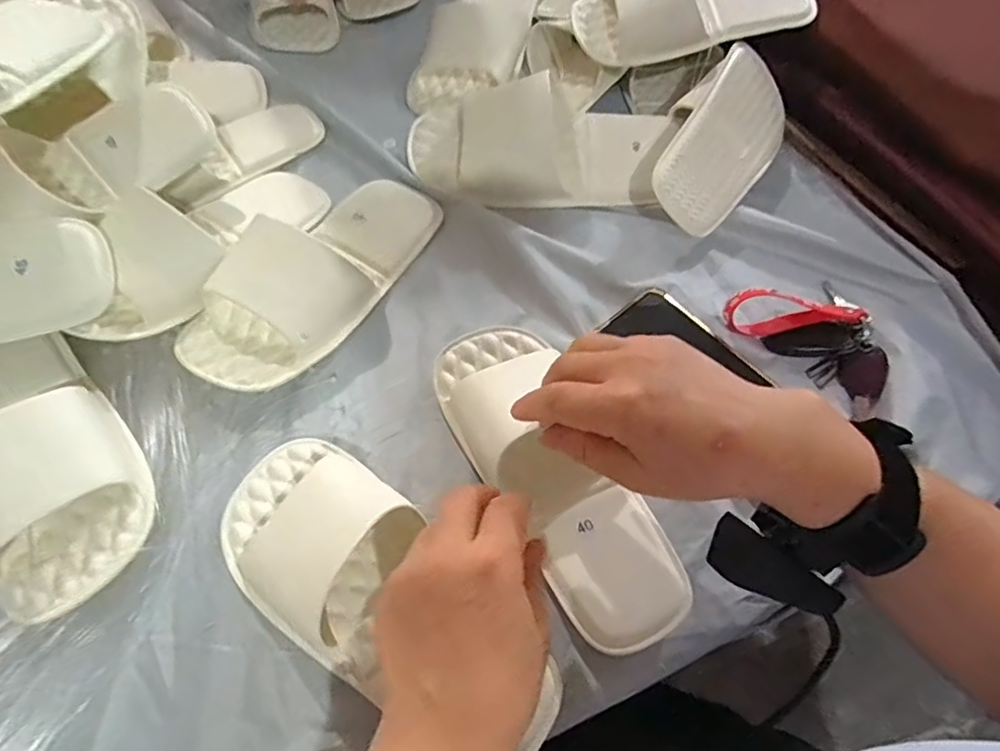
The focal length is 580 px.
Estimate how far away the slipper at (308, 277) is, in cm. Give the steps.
Edge pixels: (390, 180), (211, 383)
Physical size across the line of sight ≈ 20.9 cm
Size in pixels = √((390 − 211)² + (383 − 180)²) = 271 px
Depth = focal length × physical size / size in pixels = 580 × 20.9 / 271 = 44.7 cm
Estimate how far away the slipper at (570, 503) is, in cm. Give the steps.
Edge pixels: (471, 333), (654, 645)
Physical size across the line of sight ≈ 23.5 cm
Size in pixels = √((654 − 471)² + (645 − 333)²) = 362 px
Depth = focal length × physical size / size in pixels = 580 × 23.5 / 362 = 37.7 cm
